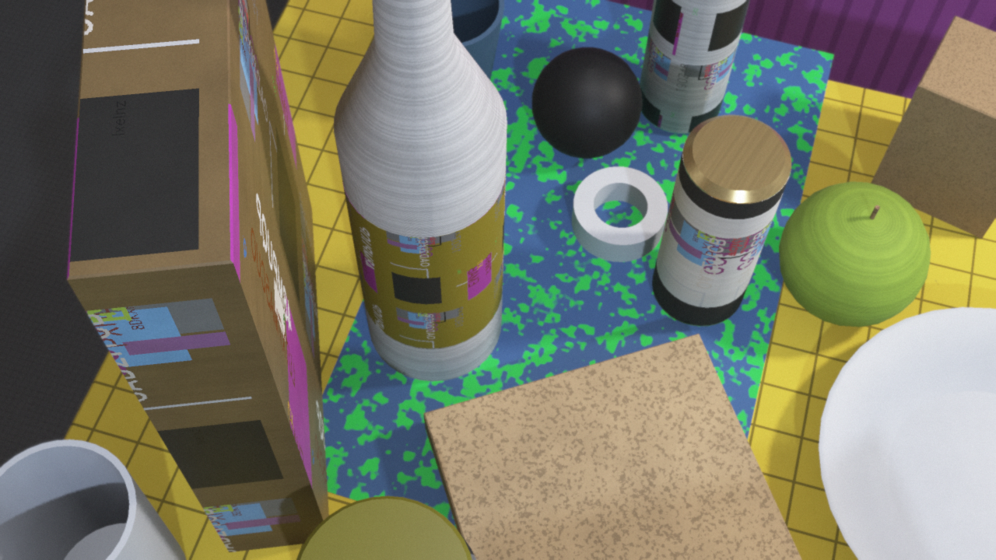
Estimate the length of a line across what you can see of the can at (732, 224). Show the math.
Real size ≈ 5.1 cm
Opposite edges: (669, 208), (767, 233)
Apparent size = sqrt((767 - 669)^2 + (233 - 208)^2) = 101 px
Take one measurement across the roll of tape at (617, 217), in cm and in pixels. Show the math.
Real size ≈ 5.8 cm
Opposite edges: (609, 260), (628, 168)
Apparent size = sqrt((628 - 609)^2 + (260 - 168)^2) = 94 px
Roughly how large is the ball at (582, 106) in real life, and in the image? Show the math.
Real size ≈ 6.5 cm
Opposite edges: (548, 141), (626, 63)
Apparent size = sqrt((626 - 548)^2 + (141 - 63)^2) = 110 px
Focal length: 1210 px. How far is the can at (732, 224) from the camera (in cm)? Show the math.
Depth = focal length * real size / apparent size = 1210 * 5.1 / 101 = 61.1 cm
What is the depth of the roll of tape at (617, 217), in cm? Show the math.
Depth = focal length * real size / apparent size = 1210 * 5.8 / 94 = 74.7 cm
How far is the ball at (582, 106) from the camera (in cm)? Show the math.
Depth = focal length * real size / apparent size = 1210 * 6.5 / 110 = 71.5 cm
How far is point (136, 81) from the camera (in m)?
0.42
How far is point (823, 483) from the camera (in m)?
0.62
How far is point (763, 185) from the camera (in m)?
0.58
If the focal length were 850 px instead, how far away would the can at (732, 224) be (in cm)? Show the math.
Depth = focal length * real size / apparent size = 850 * 5.1 / 101 = 42.9 cm
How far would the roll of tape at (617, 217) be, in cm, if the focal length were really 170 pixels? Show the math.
Depth = focal length * real size / apparent size = 170 * 5.8 / 94 = 10.5 cm
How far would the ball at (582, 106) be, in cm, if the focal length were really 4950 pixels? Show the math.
Depth = focal length * real size / apparent size = 4950 * 6.5 / 110 = 292.5 cm
